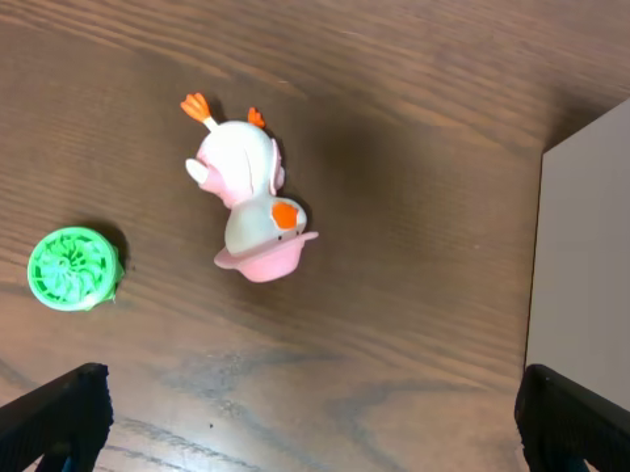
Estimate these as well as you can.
- camera to the pink-and-white duck toy at (250, 216) distance pls
Answer in inches. Roughly is fine.
- 10 inches
- the camera and pixel (145, 442) more than 26 inches apart?
- No
- What's the depth to pixel (449, 133) in inches? Roughly is fine.
- 13 inches
- Could you estimate how far the green disc at (76, 268) is from the camera in inches? Roughly is fine.
- 10 inches
- I'd like the distance from the camera to pixel (622, 226). Answer in inches. Roughly is fine.
- 9 inches
- Looking at this photo, what's the depth of pixel (457, 185) in inches? Roughly is fine.
- 13 inches
- Which is farther from the spot the photo was taken from, pixel (593, 325) or pixel (47, 51)?
- Pixel (47, 51)
- In this image, is pixel (554, 76) over 6.5 inches away from the camera?
- Yes
